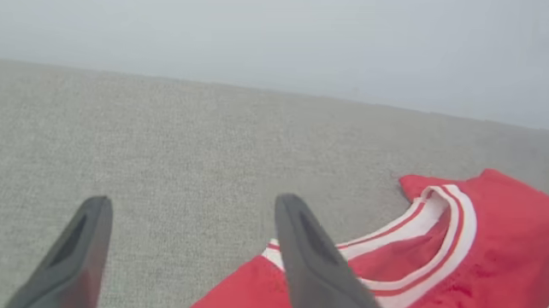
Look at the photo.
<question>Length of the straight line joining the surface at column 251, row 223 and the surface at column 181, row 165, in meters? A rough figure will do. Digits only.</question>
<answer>0.07</answer>
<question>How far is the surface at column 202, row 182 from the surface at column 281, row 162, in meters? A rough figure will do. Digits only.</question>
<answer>0.08</answer>
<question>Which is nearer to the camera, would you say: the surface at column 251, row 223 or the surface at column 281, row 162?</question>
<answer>surface at column 251, row 223</answer>
